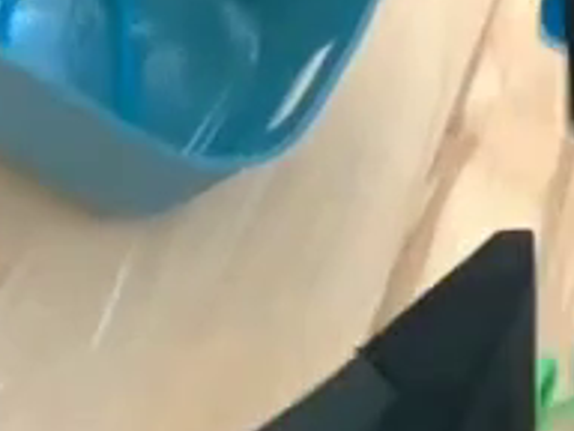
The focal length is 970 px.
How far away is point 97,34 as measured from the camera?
29.1 cm

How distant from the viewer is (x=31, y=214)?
0.268 meters

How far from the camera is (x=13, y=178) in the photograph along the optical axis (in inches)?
10.62

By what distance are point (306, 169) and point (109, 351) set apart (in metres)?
0.081

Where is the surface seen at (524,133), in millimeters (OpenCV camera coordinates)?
(88, -30, 356)

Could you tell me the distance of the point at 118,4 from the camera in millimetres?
294

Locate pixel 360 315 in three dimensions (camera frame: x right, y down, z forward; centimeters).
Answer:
(2.3, 3.0, 29.8)

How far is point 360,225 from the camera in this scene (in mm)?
309

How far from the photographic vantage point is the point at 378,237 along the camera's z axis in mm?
310

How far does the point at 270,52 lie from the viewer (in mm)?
303

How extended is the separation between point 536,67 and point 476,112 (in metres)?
0.043

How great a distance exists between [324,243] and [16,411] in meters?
0.095

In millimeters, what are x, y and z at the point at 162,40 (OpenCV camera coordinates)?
(-35, -52, 300)

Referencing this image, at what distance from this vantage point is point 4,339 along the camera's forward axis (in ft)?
0.836

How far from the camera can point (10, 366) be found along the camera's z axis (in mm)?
253

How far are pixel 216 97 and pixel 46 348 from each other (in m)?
0.086

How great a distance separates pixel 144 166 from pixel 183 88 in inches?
2.72
